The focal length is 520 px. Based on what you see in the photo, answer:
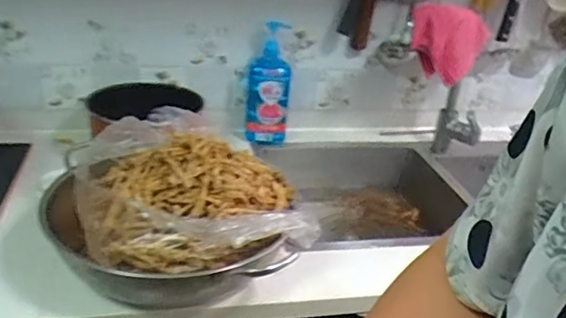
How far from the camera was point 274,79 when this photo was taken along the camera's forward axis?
1135 mm

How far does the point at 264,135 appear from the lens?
117.8cm

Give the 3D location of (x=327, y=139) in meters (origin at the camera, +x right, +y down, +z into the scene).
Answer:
(0.107, -0.046, 1.260)

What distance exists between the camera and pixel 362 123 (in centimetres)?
128.7

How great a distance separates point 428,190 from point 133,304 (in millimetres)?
806

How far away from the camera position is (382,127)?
1.297 metres

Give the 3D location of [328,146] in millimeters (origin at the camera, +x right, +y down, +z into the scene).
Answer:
(111, -29, 1261)

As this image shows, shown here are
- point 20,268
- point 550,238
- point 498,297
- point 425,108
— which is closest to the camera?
point 550,238

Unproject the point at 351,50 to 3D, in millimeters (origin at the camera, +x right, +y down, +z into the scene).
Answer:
(159, -249, 1208)

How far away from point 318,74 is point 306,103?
74mm

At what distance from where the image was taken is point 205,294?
2.253 feet

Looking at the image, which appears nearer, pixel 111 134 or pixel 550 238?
pixel 550 238

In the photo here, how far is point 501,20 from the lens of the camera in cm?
122.9

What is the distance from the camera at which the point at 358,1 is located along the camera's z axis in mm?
1116

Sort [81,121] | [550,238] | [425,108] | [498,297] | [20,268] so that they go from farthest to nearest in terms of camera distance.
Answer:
[425,108] → [81,121] → [20,268] → [498,297] → [550,238]

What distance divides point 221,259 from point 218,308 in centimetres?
7.6

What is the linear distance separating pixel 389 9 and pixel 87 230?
79.8cm

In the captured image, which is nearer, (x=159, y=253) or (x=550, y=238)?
(x=550, y=238)

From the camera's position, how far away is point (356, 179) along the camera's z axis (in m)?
1.260

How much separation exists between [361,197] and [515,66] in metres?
0.538

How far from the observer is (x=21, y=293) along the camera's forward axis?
0.736m

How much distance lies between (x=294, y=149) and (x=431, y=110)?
1.222 feet

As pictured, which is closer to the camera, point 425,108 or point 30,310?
point 30,310
